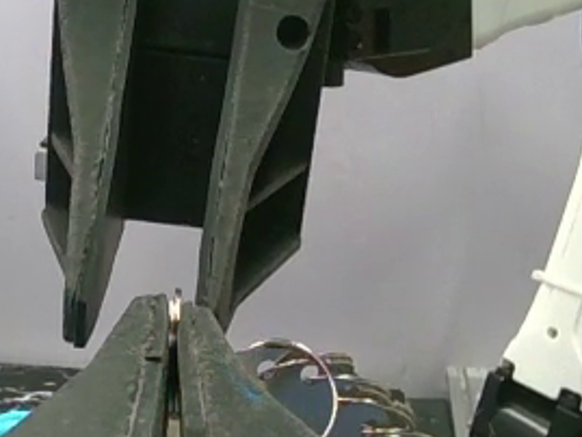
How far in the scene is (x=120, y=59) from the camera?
0.197m

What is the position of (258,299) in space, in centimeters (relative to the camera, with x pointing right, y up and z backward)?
(-3.4, -8.1, -85.6)

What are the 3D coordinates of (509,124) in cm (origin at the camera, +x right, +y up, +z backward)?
(19.4, 8.5, -79.2)

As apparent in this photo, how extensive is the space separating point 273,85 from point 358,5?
4.97 inches

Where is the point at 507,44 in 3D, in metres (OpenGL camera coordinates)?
(0.187, 0.152, -0.769)

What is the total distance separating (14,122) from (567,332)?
0.561 meters

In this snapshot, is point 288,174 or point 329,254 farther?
point 329,254

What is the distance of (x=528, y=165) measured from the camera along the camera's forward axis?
80.3 cm

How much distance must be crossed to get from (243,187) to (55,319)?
752mm

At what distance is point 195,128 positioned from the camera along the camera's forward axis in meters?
0.235

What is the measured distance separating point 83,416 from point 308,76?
0.493 feet

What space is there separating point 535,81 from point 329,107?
0.593 feet

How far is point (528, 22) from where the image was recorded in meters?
0.399

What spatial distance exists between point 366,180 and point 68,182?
60.0 cm

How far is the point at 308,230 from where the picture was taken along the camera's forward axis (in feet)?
2.746

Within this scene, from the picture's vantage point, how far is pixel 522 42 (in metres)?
0.767

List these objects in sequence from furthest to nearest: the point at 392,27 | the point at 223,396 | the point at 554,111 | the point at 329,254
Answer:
the point at 329,254, the point at 554,111, the point at 392,27, the point at 223,396

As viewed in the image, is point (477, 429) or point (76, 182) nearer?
point (76, 182)

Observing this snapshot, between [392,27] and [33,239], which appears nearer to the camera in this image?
[392,27]

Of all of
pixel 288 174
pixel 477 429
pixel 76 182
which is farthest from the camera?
pixel 477 429

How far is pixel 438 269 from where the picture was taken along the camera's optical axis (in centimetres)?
84.1

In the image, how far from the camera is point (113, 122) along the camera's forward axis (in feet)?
0.626

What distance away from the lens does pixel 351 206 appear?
0.827 meters
